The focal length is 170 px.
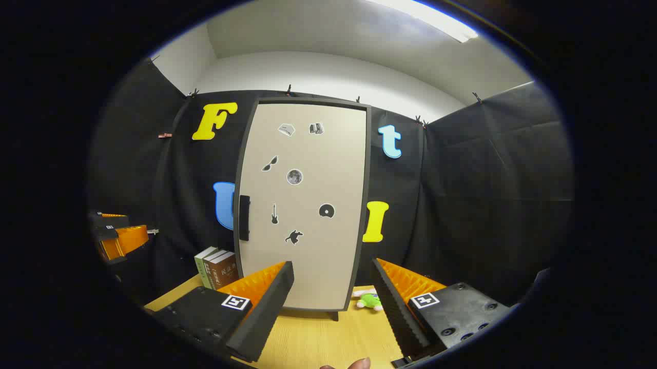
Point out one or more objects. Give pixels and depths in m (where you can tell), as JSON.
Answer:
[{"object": "table", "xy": [318, 338]}, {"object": "dark handle", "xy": [244, 218], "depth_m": 0.417}, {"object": "cream door", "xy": [303, 205], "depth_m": 0.454}]

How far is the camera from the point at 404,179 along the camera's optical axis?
1.17 m

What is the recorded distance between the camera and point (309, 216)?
45.4cm

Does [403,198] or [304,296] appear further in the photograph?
[403,198]

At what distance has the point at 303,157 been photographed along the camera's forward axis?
46.5cm

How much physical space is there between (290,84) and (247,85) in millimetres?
385

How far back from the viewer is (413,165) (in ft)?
3.92

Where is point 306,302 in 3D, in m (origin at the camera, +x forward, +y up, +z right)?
(0.435, -0.450, -0.080)

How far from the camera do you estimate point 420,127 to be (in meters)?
1.23

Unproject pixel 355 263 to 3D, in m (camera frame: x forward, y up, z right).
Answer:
(0.463, -0.267, 0.084)

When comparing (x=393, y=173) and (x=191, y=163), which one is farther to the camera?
(x=393, y=173)

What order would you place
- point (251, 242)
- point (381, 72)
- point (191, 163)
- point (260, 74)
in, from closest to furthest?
point (251, 242) → point (191, 163) → point (260, 74) → point (381, 72)

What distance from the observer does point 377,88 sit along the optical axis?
143.7cm

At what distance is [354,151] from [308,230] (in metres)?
0.30

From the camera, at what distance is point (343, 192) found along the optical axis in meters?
0.48

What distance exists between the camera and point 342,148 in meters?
0.49

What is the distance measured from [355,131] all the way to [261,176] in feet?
1.10

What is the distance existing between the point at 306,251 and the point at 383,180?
88.3 centimetres
